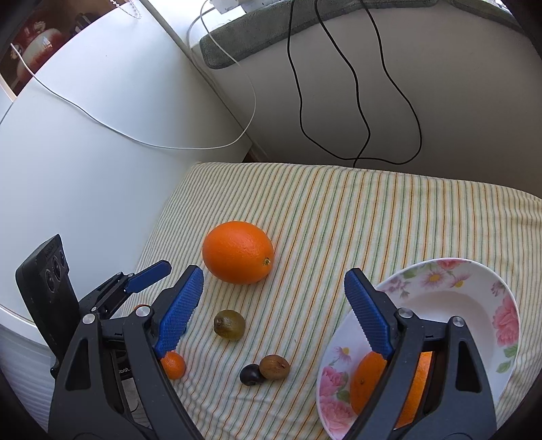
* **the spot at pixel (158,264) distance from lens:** 19 cm
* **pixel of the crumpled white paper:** no crumpled white paper in this image
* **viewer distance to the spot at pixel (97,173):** 25 cm
